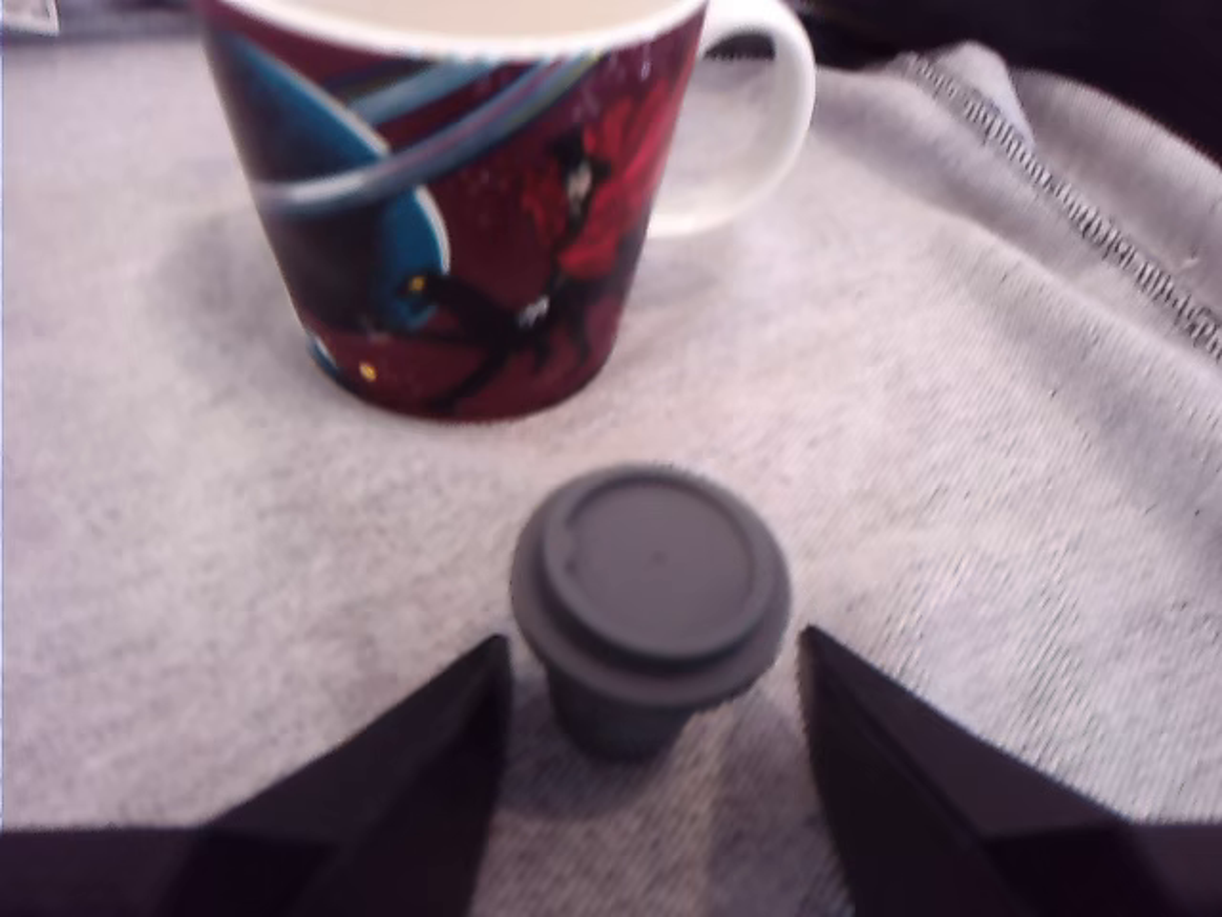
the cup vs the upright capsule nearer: The upright capsule
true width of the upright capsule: 33 millimetres
